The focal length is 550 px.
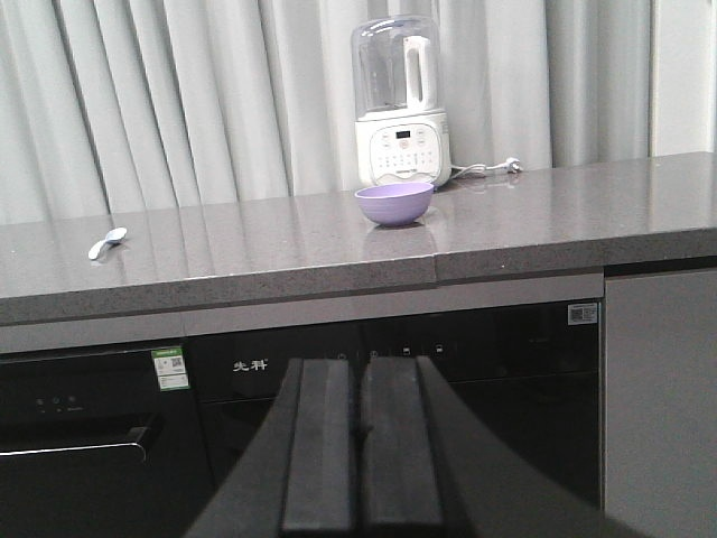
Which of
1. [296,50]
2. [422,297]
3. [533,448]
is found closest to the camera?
[422,297]

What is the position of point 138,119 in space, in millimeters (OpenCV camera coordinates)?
(-530, -316, 1349)

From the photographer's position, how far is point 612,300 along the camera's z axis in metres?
0.76

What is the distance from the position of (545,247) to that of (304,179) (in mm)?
755

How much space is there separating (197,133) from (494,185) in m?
0.71

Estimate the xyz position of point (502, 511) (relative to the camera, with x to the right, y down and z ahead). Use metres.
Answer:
(0.017, 0.031, 0.066)

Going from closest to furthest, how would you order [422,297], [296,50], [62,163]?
[422,297] → [296,50] → [62,163]

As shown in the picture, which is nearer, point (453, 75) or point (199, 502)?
point (199, 502)

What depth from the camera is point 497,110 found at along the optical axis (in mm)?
1327

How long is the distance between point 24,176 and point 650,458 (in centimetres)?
148.9

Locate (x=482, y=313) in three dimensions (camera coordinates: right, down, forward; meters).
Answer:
(0.174, 0.088, 0.782)

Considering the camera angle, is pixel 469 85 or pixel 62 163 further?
pixel 62 163

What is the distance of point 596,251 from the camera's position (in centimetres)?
73.9

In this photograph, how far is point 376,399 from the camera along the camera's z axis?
3.81 inches

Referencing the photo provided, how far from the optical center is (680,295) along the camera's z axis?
0.76 meters

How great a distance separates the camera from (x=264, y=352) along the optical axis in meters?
0.81

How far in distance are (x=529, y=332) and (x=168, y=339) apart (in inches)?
20.29

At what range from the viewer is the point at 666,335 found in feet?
2.53

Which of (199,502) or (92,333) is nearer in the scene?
(92,333)

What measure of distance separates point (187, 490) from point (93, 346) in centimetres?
26.6

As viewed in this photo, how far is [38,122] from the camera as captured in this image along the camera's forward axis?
54.39 inches

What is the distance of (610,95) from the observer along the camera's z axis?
1.32m
